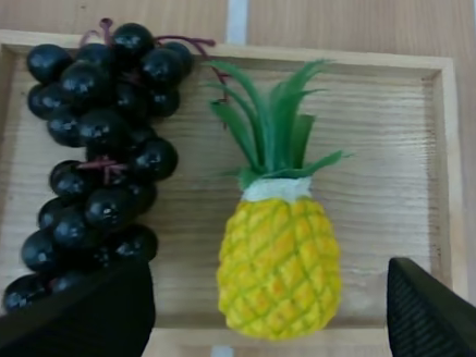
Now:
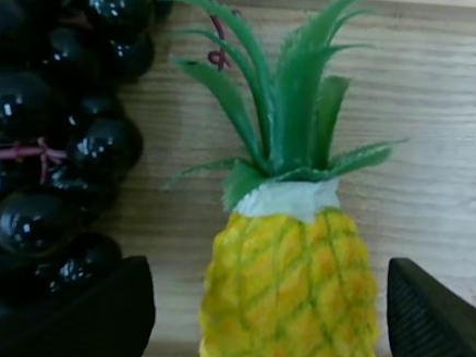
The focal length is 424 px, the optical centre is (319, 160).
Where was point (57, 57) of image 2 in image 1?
[120, 102]
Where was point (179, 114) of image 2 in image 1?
[193, 145]
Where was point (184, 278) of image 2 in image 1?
[198, 264]
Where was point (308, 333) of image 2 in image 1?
[294, 272]
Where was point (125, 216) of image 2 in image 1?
[153, 220]
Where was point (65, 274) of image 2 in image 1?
[121, 252]
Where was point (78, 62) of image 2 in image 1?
[131, 106]
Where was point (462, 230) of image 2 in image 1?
[400, 221]
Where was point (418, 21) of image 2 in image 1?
[362, 76]
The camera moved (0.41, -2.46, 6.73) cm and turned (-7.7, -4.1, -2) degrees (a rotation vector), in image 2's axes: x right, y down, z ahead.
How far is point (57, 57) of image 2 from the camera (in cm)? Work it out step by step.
Same point in image 1: (120, 102)
Lens distortion: small
Without the rotation = (120, 102) rotated by (7.7, 4.1, 2) degrees = (154, 39)
Disparity in x = 154 - 57 = 97 px
Pixels from centre = 154 - 319 = -165 px
Depth = (focal length * move right - pixels from centre * move ahead) / disparity = (424 * 0.41 - (-165) * 6.73) / 97 = (173.84 - (-1110.45)) / 97 = 1284.29 / 97 = 13.2 cm
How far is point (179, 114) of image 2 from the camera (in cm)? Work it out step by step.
Same point in image 1: (193, 145)
Lens distortion: small
Without the rotation = (193, 145) rotated by (7.7, 4.1, 2) degrees = (225, 84)
Disparity in x = 225 - 179 = 46 px
Pixels from centre = 225 - 319 = -94 px
Depth = (focal length * move right - pixels from centre * move ahead) / disparity = (424 * 0.41 - (-94) * 6.73) / 46 = (173.84 - (-632.62)) / 46 = 806.46 / 46 = 17.5 cm
